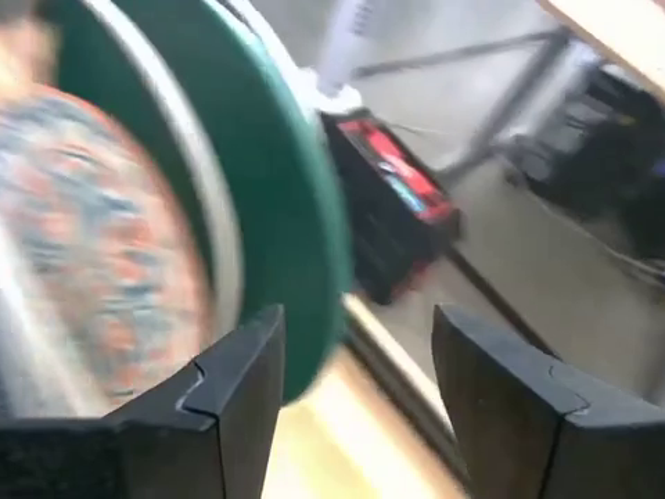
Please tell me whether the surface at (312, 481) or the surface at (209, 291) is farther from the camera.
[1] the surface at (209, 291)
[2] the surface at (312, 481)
2
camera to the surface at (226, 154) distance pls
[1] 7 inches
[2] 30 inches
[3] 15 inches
1
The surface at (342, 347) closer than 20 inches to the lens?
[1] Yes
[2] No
1
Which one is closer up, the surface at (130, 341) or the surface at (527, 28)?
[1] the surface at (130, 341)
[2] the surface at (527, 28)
1
